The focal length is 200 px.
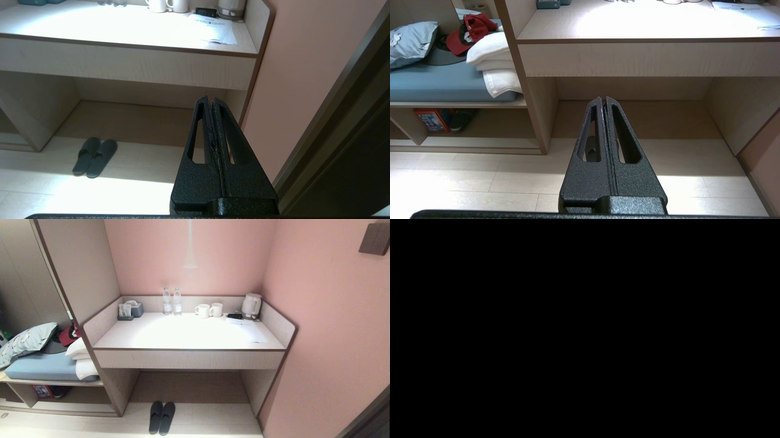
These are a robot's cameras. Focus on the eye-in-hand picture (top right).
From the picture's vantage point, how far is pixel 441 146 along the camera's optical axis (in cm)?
125.0

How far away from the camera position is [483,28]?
1163 mm

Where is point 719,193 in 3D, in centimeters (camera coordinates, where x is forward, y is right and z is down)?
(104.7, 70.6, 44.7)

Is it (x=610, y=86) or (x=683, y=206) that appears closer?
(x=683, y=206)

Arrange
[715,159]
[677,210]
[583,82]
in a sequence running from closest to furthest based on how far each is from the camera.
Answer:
[677,210], [715,159], [583,82]

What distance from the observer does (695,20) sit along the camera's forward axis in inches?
32.15

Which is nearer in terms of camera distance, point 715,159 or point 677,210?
point 677,210

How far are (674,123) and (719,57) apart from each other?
72.0cm

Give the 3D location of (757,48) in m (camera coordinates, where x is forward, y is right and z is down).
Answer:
(0.713, 0.616, -0.220)

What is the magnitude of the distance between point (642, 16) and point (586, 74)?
36.0 centimetres

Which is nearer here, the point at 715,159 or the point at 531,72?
the point at 531,72

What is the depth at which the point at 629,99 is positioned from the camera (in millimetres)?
1576

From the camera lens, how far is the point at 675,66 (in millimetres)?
783

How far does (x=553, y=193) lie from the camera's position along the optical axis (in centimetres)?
107.5

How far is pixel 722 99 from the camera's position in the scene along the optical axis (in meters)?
1.305

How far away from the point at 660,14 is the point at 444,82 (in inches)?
42.23

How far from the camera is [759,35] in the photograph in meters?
0.686

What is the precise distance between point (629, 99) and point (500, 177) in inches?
41.74

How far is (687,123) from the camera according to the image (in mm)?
1392

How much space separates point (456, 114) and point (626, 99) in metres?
1.225

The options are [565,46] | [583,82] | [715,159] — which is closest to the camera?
[565,46]

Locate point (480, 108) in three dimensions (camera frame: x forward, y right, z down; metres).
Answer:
(1.463, -0.783, -0.009)

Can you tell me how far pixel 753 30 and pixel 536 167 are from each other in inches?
47.41
